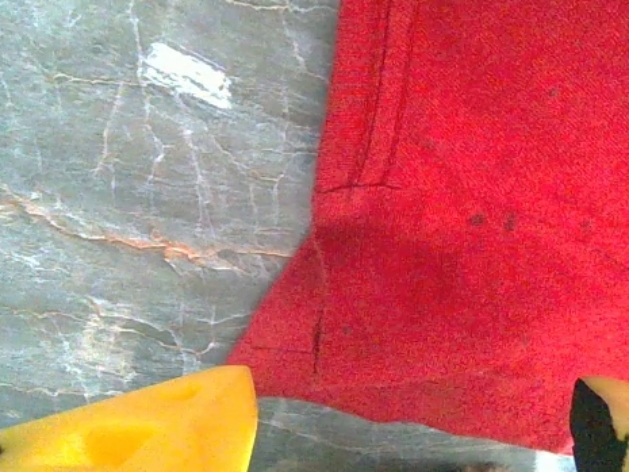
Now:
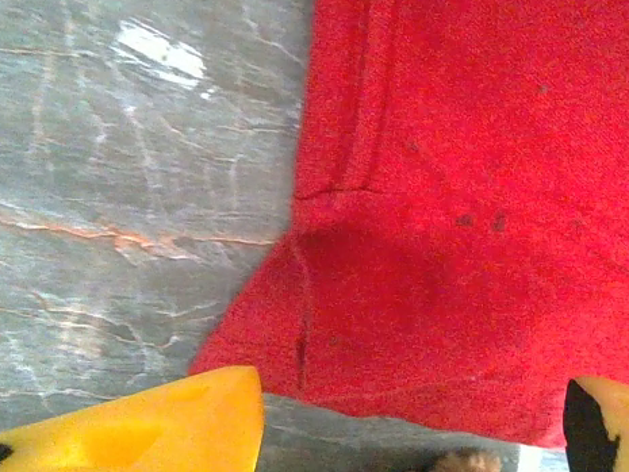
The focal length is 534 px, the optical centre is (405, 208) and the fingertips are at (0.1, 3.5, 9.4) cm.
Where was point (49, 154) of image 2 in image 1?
[113, 172]
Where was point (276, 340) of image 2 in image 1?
[295, 340]
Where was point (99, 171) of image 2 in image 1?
[155, 187]
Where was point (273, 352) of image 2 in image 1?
[291, 353]
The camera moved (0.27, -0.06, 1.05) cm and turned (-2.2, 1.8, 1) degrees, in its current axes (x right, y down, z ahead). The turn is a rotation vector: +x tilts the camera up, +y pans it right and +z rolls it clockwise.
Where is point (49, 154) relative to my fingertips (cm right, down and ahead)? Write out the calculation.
Same point in image 1: (113, 172)
Lens distortion: small
Without the rotation = (113, 172) rotated by (2.2, -1.8, -1) degrees = (89, 156)
Parallax in x = 89 - 49 = 40 px
Pixels from centre = 89 - 405 = -316 px
Depth = (focal length * move right - pixels from centre * move ahead) / parallax = (534 * 0.27 - (-316) * 1.05) / 40 = (144.18 - (-331.8)) / 40 = 475.98 / 40 = 11.9 cm
Right of the camera = (x - centre x) * depth / focal length = (49 - 405) * 11.9 / 534 = -7.9 cm
Down from the camera = (y - centre y) * depth / focal length = (154 - 208) * 11.9 / 534 = -1.2 cm
Offset = (right, down, depth) - fingertips = (-7.9, -1.2, 11.9) - (0.1, 3.5, 9.4) = (-8.0, -4.7, 2.5) cm
Would closing now pinch that exact spot? no
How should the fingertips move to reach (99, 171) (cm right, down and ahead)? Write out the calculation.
Same point in image 1: (155, 187)
Lens distortion: small
Without the rotation = (155, 187) rotated by (2.2, -1.8, -1) degrees = (133, 171)
Parallax in x = 133 - 99 = 34 px
Pixels from centre = 133 - 405 = -272 px
Depth = (focal length * move right - pixels from centre * move ahead) / parallax = (534 * 0.27 - (-272) * 1.05) / 34 = (144.18 - (-285.6)) / 34 = 429.78 / 34 = 12.6 cm
Right of the camera = (x - centre x) * depth / focal length = (99 - 405) * 12.6 / 534 = -7.2 cm
Down from the camera = (y - centre y) * depth / focal length = (171 - 208) * 12.6 / 534 = -0.9 cm
Offset = (right, down, depth) - fingertips = (-7.2, -0.9, 12.6) - (0.1, 3.5, 9.4) = (-7.3, -4.4, 3.2) cm
Would closing now pinch that exact spot? no
